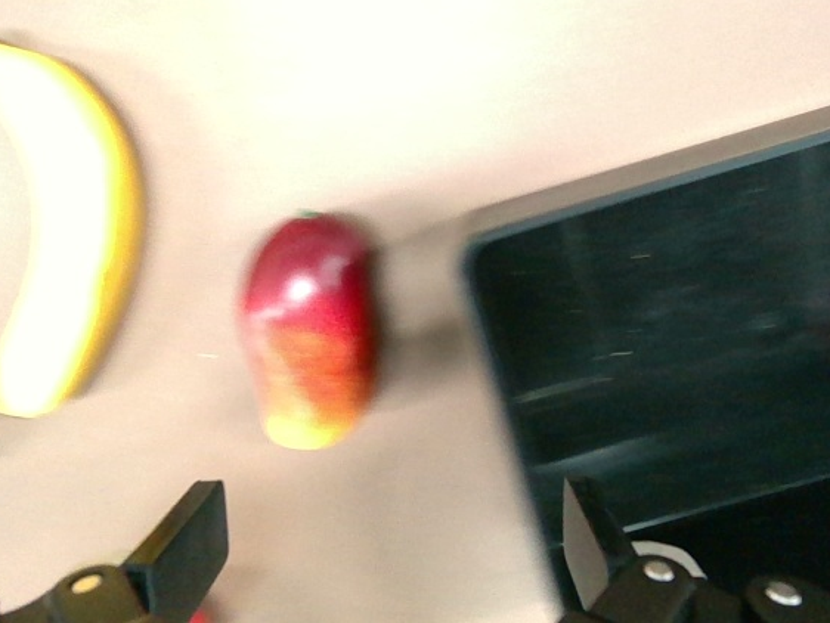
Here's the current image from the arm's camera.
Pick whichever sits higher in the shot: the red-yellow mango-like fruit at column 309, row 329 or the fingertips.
The red-yellow mango-like fruit at column 309, row 329
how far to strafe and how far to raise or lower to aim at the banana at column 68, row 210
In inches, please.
left by 6.5 / up by 3.3
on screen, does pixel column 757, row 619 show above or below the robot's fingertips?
Below
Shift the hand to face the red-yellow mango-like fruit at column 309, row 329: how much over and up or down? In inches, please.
left by 1.8 / up by 1.1
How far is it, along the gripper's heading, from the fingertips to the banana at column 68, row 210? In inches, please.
4.6
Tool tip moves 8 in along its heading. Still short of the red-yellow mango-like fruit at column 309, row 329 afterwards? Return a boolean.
False
